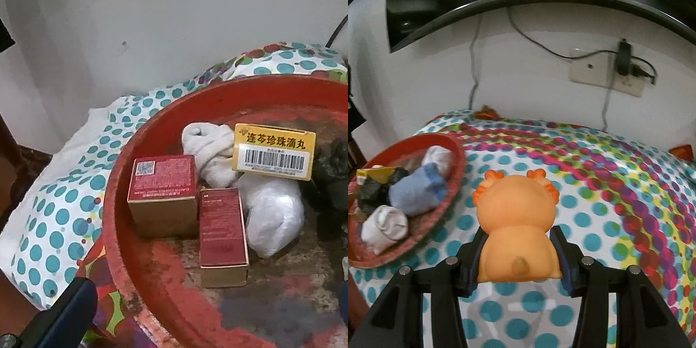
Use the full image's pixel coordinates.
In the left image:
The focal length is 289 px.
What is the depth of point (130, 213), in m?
0.20
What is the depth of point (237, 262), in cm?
16.3
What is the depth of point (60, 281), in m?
0.34
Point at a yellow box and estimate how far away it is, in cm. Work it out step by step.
Position in the image: (273, 150)
Edges: (234, 146), (313, 157)
Apparent size = √((313 - 234)² + (157 - 146)²) = 80 px
True size ≈ 4.9 cm
Depth = focal length × true size / apparent size = 289 × 4.9 / 80 = 17.7 cm
